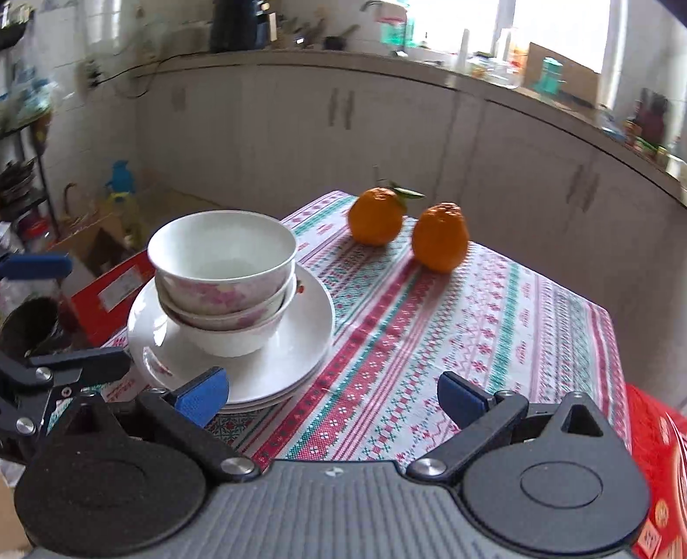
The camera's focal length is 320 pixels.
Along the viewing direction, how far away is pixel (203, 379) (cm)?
Around 11 cm.
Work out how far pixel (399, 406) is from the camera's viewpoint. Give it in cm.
Around 26 cm.
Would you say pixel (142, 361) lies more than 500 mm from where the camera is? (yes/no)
No.
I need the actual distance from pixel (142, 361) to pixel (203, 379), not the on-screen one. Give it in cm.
Around 15 cm.
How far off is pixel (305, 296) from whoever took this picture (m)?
Around 0.31 m.
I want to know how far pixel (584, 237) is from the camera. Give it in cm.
Around 86 cm.
